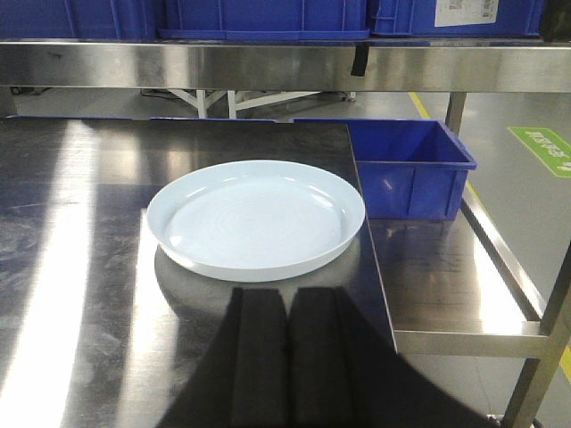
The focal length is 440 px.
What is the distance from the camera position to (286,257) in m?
0.340

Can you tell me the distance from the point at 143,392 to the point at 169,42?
0.506 m

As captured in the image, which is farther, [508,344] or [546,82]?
[508,344]

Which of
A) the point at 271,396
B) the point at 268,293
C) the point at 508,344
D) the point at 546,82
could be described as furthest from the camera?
the point at 508,344

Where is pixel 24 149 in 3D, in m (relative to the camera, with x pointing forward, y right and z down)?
(0.539, -0.317, -0.060)

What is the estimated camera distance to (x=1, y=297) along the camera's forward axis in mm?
307

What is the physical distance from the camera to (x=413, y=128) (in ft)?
4.252

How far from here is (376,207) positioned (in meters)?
1.171

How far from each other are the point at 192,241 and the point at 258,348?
11.03 inches

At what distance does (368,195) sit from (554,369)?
542 millimetres

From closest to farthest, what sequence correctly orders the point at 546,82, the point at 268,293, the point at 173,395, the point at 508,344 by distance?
the point at 268,293, the point at 173,395, the point at 546,82, the point at 508,344

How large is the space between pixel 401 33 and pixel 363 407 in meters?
0.765

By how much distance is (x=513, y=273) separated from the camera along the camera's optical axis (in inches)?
38.03

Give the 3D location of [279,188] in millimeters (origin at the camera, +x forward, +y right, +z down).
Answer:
(438, -6, -10)

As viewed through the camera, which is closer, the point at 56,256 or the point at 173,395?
the point at 173,395

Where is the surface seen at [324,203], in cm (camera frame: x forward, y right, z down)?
(41.1, 3.6, 0.4)

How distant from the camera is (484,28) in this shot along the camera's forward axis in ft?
2.441

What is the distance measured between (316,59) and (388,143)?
2.584 ft

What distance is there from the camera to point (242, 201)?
1.363 ft

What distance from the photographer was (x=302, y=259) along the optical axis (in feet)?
1.103

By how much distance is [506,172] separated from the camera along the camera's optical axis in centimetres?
208.6

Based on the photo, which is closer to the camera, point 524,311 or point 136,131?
point 136,131

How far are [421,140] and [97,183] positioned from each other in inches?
41.40
